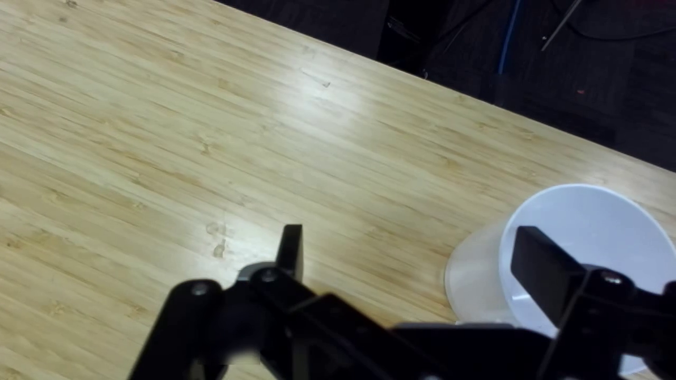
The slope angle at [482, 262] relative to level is 90°.
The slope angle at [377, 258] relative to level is 0°.
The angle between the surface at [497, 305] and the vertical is 1°.
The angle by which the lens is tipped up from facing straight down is 16°.
